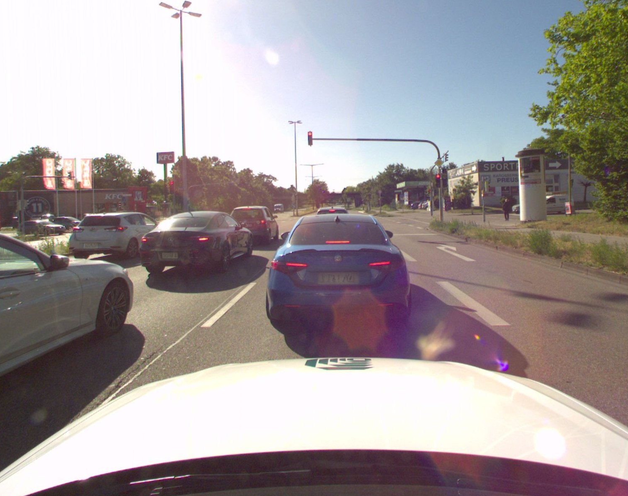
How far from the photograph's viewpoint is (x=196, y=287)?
8.11 meters

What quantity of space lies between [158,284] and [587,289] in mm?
8124

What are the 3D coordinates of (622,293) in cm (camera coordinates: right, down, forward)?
(525, 75, 674)

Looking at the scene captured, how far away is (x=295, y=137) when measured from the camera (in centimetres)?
6048

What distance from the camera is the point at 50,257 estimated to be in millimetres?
4227

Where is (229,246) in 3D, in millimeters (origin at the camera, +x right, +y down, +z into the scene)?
(-2072, -79, 10236)

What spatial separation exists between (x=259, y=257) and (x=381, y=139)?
582 inches

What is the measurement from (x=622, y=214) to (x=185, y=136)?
77.4 feet

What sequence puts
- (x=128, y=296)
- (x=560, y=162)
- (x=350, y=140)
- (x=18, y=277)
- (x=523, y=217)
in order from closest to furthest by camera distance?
(x=18, y=277)
(x=128, y=296)
(x=523, y=217)
(x=350, y=140)
(x=560, y=162)

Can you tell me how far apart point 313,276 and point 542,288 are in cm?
484

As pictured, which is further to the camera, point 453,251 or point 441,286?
point 453,251

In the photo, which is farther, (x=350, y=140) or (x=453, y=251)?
(x=350, y=140)

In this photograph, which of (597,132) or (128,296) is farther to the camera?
(597,132)

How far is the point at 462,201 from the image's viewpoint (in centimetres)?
5289

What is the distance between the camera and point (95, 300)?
187 inches

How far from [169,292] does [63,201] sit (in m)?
75.3

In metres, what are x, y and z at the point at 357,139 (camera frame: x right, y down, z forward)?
(2.74, -6.61, 24.13)

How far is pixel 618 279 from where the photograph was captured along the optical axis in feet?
25.2

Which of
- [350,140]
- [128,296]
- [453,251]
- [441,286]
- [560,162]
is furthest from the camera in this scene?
[560,162]

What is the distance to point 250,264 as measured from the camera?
11111mm

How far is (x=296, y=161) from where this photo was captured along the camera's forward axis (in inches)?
2407

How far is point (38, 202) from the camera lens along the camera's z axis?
225 ft

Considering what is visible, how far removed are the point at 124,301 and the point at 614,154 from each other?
16.3 meters
